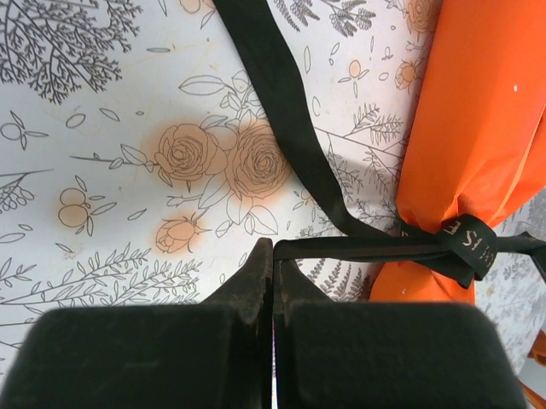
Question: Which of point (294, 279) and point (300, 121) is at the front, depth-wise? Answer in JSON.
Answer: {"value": "point (294, 279)"}

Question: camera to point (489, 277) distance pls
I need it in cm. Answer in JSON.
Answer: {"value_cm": 41}

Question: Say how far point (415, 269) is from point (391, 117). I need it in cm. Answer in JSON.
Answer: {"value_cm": 11}

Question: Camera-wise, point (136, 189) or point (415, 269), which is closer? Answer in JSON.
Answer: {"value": "point (136, 189)"}

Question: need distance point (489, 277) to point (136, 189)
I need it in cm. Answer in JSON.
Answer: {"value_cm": 43}

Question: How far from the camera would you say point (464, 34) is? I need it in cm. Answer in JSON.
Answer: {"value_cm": 20}

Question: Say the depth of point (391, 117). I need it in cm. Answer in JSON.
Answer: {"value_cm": 22}

